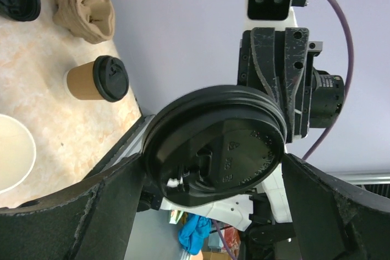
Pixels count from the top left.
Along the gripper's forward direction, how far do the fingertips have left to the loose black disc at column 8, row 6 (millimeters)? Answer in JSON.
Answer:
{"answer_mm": 286}
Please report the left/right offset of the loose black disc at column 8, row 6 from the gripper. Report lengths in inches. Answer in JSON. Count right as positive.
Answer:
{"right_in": -12.1}
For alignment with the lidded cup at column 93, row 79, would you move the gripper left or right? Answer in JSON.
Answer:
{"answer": "left"}
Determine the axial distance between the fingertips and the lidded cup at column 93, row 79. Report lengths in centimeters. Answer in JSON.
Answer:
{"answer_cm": 25.8}
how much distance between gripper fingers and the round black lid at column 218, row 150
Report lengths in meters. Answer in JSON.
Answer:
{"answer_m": 0.024}
